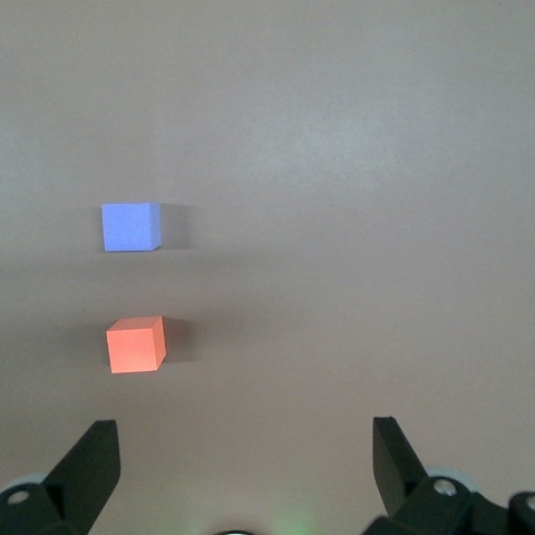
(1) Is the small light sky-blue matte cube @ column 132, row 225 farther than 30 centimeters from the gripper's fingertips by straight-line distance?
Solution: Yes
(2) Keeping the gripper fixed, which way in the image must the orange block @ column 136, row 340 be moved to line up with it: left or right?
Solution: right
(3) In the direction the gripper is pointing, would moving 25 centimeters leave the fingertips short of the orange block @ column 136, row 340?
Solution: Yes
(4) Considering only the vertical axis of the image, is the orange block @ column 136, row 340 down or up from the small light sky-blue matte cube @ column 132, row 225?
Solution: down
